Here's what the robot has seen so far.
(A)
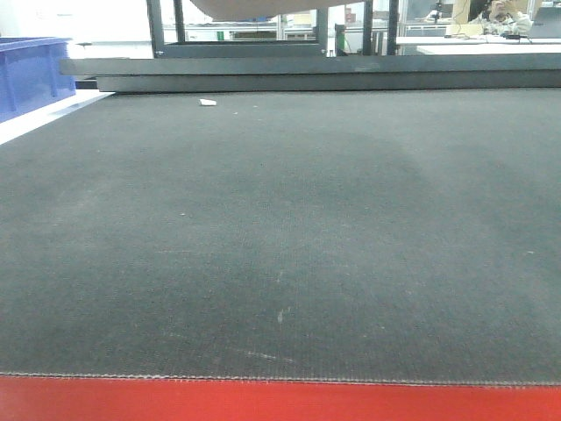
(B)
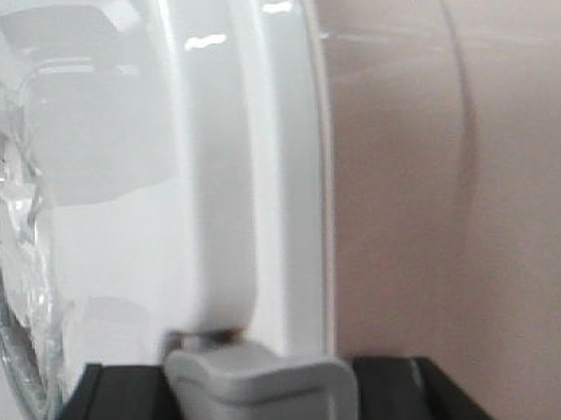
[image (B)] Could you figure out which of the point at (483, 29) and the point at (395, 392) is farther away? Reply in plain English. I'd go with the point at (483, 29).
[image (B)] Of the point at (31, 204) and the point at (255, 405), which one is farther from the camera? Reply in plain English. The point at (31, 204).
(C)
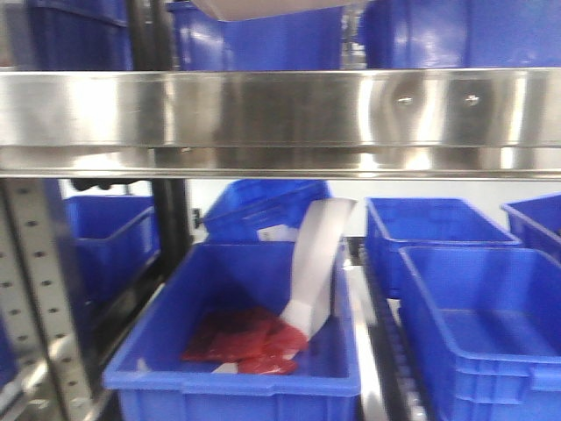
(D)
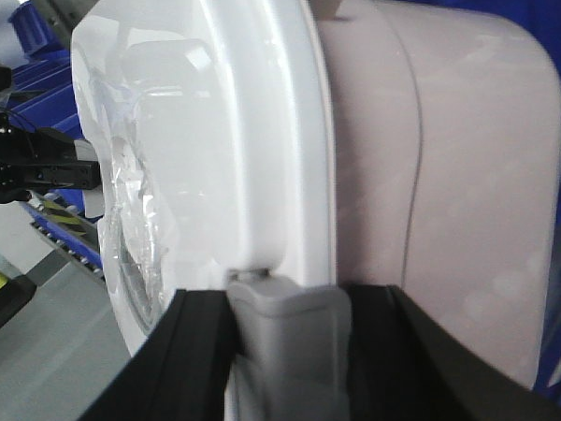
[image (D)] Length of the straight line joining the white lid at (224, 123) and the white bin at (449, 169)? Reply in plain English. About 0.06m, straight-line.
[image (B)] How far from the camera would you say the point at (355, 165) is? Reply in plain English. Roughly 0.11m.
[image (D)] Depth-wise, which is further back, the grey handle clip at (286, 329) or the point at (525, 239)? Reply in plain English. The point at (525, 239) is the farther one.
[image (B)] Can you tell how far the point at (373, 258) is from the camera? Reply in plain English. Its depth is about 0.12m.
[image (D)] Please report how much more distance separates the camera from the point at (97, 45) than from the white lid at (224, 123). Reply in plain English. Estimated 0.10m.
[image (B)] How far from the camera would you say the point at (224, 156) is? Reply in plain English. That's 0.11m.
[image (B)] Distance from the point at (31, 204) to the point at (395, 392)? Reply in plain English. approx 0.12m
